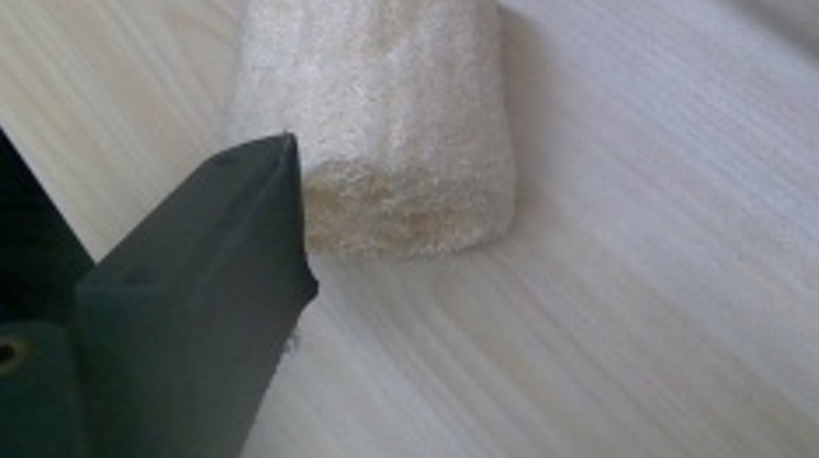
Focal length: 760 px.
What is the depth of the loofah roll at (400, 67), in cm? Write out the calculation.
True size ~ 5.8 cm
Endpoints: (237, 84), (498, 57)
Size in pixels = sqrt((498 - 237)**2 + (84 - 57)**2) = 262 px
Depth = focal length * true size / size in pixels = 760 * 5.8 / 262 = 16.8 cm
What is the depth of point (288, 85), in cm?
15.5
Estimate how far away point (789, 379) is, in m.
0.17
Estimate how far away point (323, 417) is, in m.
0.20
